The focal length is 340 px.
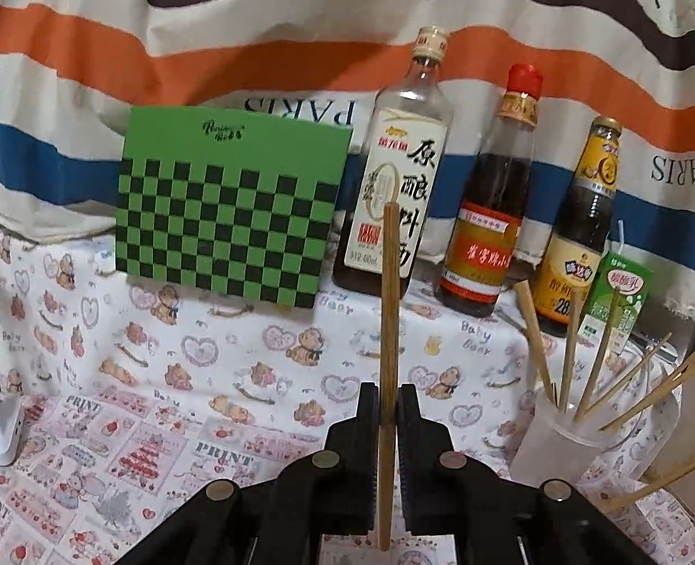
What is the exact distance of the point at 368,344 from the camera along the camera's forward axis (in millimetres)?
283

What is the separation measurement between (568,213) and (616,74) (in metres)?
0.187

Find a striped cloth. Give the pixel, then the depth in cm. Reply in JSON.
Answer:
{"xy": [330, 62], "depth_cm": 29.9}

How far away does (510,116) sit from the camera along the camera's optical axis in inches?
10.23

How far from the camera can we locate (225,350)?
280 mm

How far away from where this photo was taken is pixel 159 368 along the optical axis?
0.932 ft

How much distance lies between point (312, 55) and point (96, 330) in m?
0.340

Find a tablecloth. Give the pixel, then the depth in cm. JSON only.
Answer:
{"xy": [108, 451], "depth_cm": 21.5}

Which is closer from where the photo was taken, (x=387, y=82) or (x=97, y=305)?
(x=97, y=305)

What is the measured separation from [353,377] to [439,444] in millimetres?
215

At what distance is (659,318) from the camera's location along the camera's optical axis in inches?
14.16

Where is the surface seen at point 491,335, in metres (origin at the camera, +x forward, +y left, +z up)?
(0.283, -0.128, -0.047)

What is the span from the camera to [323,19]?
251mm

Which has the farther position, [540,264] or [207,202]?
[540,264]

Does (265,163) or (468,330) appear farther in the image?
(468,330)

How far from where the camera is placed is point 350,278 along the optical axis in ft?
0.983

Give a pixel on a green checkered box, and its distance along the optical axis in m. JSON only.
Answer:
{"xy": [230, 207], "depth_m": 0.222}

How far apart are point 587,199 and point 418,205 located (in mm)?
175

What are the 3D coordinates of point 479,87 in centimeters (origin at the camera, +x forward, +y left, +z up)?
(26.6, -11.8, 18.7)

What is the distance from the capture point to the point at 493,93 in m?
0.267
